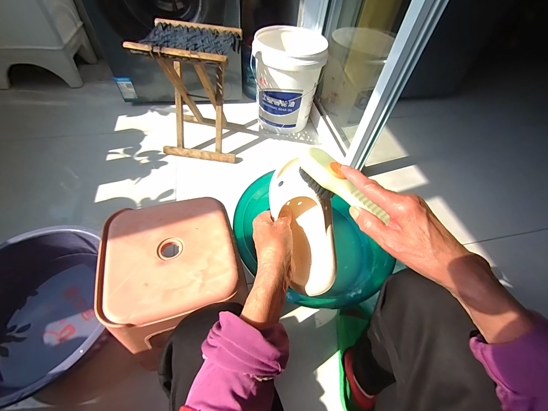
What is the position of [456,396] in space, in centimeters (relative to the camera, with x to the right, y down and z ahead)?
(19.9, 20.8, 26.3)

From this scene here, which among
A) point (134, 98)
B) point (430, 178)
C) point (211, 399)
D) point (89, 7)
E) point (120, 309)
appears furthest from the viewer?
point (430, 178)

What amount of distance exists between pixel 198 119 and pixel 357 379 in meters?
1.147

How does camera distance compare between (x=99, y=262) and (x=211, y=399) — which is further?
(x=99, y=262)

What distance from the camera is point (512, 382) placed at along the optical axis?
0.700 ft

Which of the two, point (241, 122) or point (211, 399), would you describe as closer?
point (211, 399)

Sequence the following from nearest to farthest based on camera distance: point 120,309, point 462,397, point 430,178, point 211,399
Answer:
point 211,399 → point 462,397 → point 120,309 → point 430,178

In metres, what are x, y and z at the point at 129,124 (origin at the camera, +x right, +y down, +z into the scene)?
(-0.696, -0.390, 1.166)

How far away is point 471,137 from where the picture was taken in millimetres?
1782

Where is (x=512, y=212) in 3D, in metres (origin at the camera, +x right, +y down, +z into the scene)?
(1.551, 0.044, 1.567)

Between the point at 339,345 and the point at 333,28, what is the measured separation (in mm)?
1243

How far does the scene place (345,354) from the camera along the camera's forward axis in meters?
0.611

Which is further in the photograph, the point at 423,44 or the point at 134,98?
the point at 134,98

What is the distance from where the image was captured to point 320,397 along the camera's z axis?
1.932ft

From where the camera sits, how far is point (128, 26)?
1.002 metres

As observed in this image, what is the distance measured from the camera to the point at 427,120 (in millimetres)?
1992

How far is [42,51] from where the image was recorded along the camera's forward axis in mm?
1189

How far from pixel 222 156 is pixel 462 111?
1845 millimetres

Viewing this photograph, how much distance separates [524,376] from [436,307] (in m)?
0.113

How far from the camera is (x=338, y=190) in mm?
283

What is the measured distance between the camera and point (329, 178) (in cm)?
28.5

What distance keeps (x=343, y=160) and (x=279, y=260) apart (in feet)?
2.701

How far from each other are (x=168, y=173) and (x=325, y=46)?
2.751 ft
